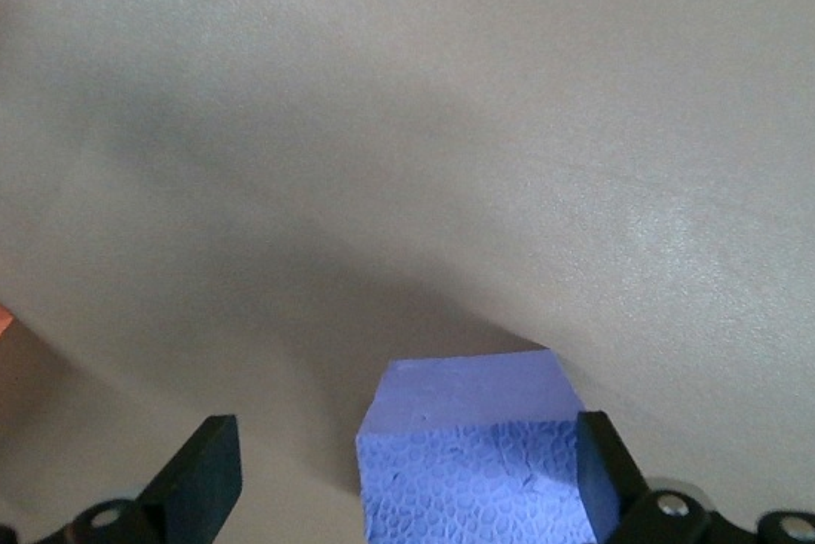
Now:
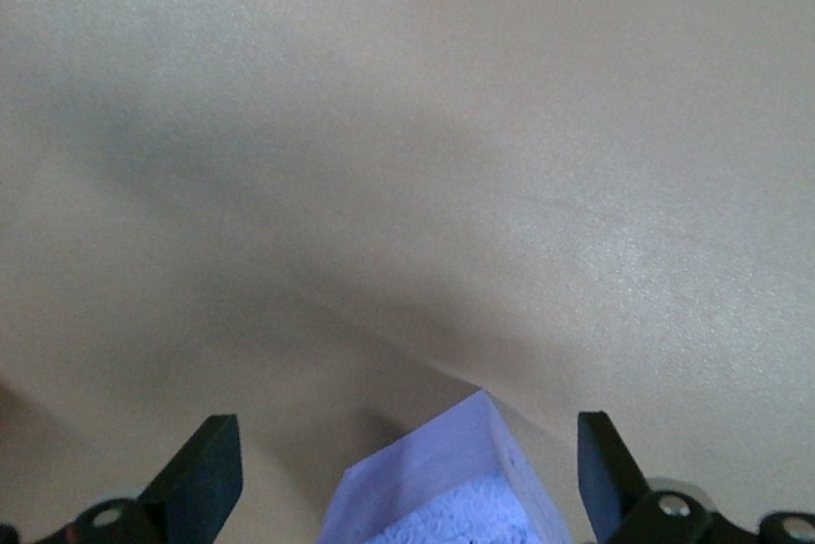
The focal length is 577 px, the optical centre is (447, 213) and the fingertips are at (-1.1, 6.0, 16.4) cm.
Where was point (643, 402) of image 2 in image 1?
[689, 372]
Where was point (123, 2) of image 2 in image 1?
out of view
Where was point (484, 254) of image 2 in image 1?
[531, 223]
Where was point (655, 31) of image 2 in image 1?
out of view
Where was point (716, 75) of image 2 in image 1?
[771, 41]
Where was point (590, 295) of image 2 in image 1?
[637, 264]
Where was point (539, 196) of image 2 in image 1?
[587, 165]
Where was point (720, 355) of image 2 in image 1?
[768, 326]
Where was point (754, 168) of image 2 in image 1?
[808, 137]
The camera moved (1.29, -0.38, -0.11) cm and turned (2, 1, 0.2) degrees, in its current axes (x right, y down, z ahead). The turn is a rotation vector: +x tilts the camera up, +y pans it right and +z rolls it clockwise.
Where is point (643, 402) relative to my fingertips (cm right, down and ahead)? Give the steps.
Same point in image 1: (689, 372)
Lens distortion: small
With the camera's turn undone = (689, 372) rotated by (-2, -1, -0.2) degrees = (680, 392)
Parallax in x = 680 - 643 = 37 px
Pixels from centre = 680 - 447 = 233 px
Depth = (focal length × move right - pixels from centre × move ahead) / parallax = (577 × 1.29 - 233 × (-0.11)) / 37 = (744.33 - (-25.63)) / 37 = 769.96 / 37 = 20.8 cm
Right of the camera = (x - centre x) × depth / focal length = (643 - 447) × 20.8 / 577 = 7.1 cm
Down from the camera = (y - centre y) × depth / focal length = (402 - 213) × 20.8 / 577 = 6.8 cm
Offset = (right, down, depth) - fingertips = (7.1, 6.8, 20.8) - (-1.1, 6.0, 16.4) = (8.2, 0.8, 4.4) cm
Between the fingers? no
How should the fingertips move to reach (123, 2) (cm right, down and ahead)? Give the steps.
Same point in image 1: out of view, so can't triangulate
Depth ≈ 20.3 cm
Right of the camera = (x - centre x) × depth / focal length = (123 - 447) × 20.3 / 577 = -11.4 cm
Down from the camera = (y - centre y) × depth / focal length = (2 - 213) × 20.3 / 577 = -7.4 cm
Offset = (right, down, depth) - fingertips = (-11.4, -7.4, 20.3) - (-1.1, 6.0, 16.4) = (-10.3, -13.4, 3.9) cm
Between the fingers? no
